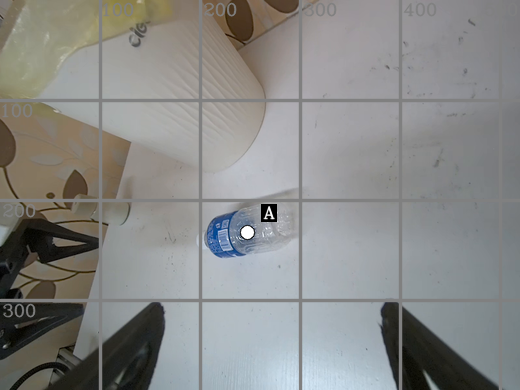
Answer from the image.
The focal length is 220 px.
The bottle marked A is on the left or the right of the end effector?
Left.

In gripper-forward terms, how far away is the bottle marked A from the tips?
About 18.5 cm.

